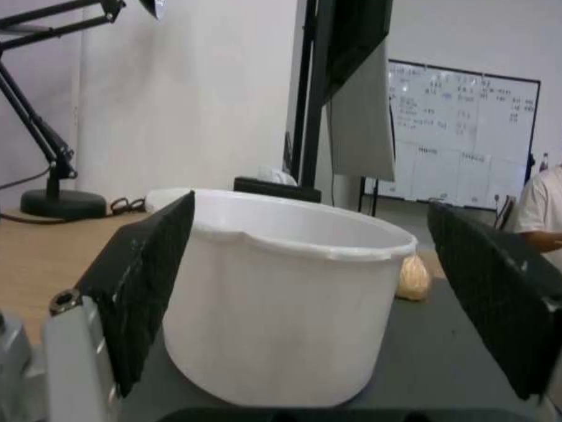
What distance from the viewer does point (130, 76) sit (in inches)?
30.80

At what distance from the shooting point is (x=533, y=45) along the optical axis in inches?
110.49

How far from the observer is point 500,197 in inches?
115.53

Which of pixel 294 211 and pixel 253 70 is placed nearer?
pixel 294 211

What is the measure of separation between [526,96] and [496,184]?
2.171 ft

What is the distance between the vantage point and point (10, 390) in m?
0.070

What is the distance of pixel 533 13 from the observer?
2782 millimetres

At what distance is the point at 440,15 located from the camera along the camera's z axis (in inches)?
109.73

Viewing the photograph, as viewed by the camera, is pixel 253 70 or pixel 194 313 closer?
pixel 194 313

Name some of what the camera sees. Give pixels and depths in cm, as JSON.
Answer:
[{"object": "bowl", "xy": [280, 309], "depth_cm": 18.7}, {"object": "beige ball", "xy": [413, 278], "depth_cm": 42.5}]

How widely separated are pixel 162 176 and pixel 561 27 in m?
3.777

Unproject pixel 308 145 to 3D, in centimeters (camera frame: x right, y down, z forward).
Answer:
(8.6, -15.1, 93.4)

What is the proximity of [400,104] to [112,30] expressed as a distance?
8.450ft

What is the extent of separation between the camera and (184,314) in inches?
8.46

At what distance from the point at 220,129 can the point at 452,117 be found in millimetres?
2738

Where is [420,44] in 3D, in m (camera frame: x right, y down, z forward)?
(1.311, -1.177, 2.810)

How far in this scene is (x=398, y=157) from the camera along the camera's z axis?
284.3 centimetres

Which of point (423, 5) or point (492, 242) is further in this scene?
point (423, 5)
